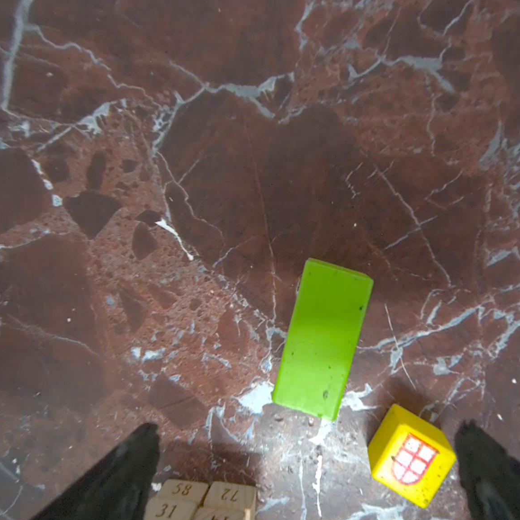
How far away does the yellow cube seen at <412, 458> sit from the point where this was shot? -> Around 14.1 cm
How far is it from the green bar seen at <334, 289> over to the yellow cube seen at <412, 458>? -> Around 8.3 cm
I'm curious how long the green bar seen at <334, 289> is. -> Around 6.2 cm
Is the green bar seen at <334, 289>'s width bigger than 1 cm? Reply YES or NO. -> YES
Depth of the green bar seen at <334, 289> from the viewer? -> Around 13.0 cm
